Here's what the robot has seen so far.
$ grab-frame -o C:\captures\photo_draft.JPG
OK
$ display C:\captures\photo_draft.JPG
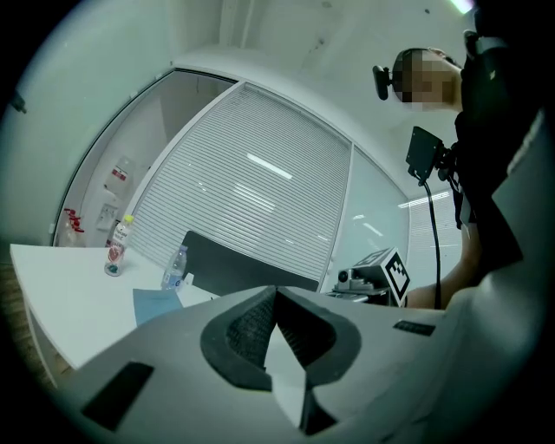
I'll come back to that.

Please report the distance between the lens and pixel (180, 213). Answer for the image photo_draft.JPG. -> around 62.7 cm
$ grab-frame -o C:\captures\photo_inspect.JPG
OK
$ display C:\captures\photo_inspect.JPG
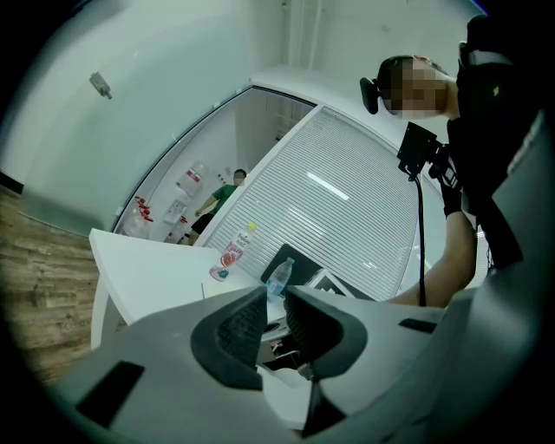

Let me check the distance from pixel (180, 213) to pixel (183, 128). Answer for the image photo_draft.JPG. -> around 59.0 cm
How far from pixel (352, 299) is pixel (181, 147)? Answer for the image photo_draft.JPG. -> around 105.6 cm
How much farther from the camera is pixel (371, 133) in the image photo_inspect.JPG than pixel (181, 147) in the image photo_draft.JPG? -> 30.6 cm
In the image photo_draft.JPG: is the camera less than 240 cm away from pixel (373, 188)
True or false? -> true
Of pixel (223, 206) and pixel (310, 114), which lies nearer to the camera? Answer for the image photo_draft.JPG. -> pixel (223, 206)
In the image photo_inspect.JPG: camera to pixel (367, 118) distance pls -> around 102.2 cm
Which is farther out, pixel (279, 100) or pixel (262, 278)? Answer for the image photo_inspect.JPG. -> pixel (279, 100)
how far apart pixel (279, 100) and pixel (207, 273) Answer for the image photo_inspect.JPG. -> around 309.2 cm
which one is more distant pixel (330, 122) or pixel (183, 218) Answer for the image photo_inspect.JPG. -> pixel (183, 218)
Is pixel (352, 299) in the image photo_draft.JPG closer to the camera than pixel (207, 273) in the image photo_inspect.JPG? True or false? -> true
